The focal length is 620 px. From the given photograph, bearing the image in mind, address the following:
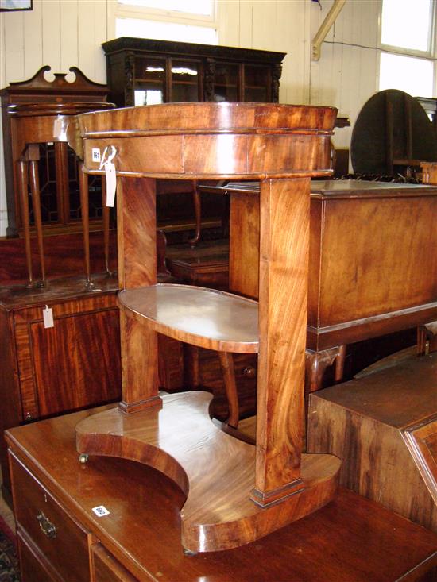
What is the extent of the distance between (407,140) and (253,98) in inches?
57.4

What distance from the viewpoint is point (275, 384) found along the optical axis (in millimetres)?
1124

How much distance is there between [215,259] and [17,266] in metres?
0.89

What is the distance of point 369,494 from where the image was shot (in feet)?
4.66

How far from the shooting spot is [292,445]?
119 centimetres

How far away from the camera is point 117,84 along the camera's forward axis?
459 centimetres

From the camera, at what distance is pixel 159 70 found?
468 centimetres

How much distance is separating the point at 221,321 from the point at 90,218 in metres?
3.36

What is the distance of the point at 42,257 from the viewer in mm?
2480

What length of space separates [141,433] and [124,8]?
436 centimetres

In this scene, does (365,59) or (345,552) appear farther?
(365,59)

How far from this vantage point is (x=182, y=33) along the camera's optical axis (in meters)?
5.39

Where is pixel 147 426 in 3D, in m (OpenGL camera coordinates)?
(-0.18, -0.34, -1.53)

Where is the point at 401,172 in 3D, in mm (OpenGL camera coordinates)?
(1703, 1101, -5750)

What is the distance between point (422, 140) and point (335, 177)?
113cm

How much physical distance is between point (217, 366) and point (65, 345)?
734 millimetres

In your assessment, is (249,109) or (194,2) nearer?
(249,109)

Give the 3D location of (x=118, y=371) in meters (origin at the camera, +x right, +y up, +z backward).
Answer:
(-0.39, -0.31, -2.40)

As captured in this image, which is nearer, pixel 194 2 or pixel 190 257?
pixel 190 257

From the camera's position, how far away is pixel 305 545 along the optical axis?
3.92ft

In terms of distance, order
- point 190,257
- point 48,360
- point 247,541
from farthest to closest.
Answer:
point 190,257
point 48,360
point 247,541

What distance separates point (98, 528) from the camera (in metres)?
1.25

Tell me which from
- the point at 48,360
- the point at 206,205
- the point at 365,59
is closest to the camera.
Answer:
the point at 48,360
